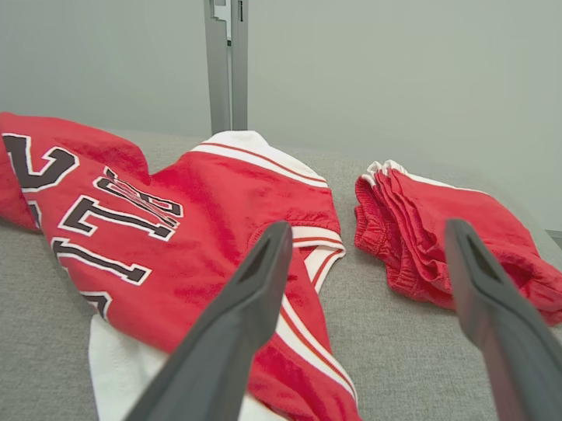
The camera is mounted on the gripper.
Let me know the depth of the spot at (75, 221). Use cm.
Answer:
25.5 cm.
Kindly provide the distance between the spot at (282, 205) and the spot at (302, 205). Use cm.
Answer:
1.8 cm.
depth of the spot at (282, 205)
Use cm.
Answer:
32.2 cm.
Does the camera see the spot at (117, 276) at a greater distance than the spot at (383, 137)?
Answer:
Nope.
